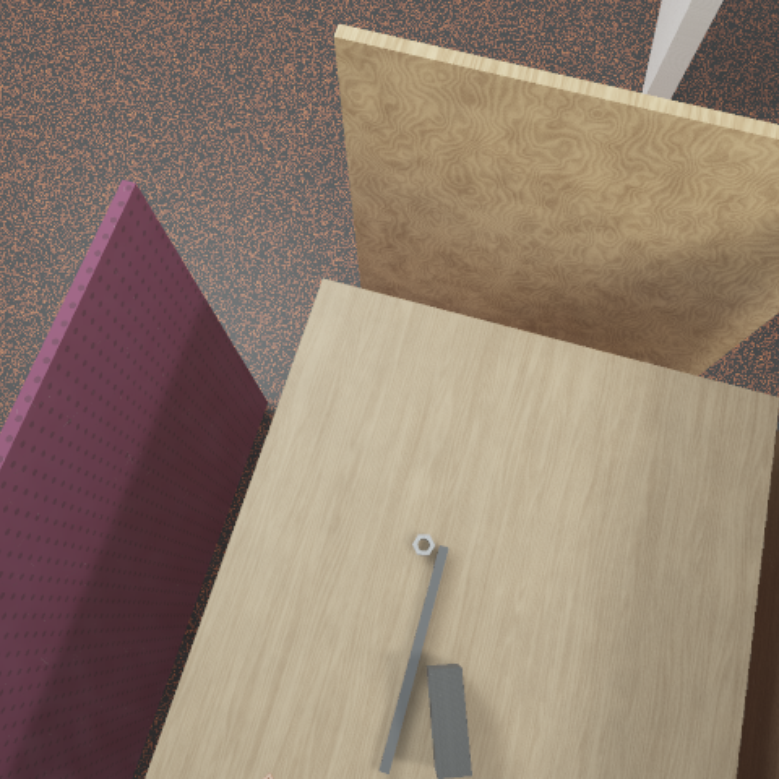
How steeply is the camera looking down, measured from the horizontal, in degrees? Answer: 72 degrees.
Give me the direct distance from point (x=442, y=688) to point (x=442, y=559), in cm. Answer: 15.9cm.
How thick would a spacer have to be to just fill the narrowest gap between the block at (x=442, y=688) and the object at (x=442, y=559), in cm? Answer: 1.1cm.
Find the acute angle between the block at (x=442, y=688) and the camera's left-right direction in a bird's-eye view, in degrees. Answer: 86 degrees.
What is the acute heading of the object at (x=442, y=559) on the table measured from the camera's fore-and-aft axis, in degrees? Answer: 18 degrees.
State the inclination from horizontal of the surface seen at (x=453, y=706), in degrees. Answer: 0 degrees.
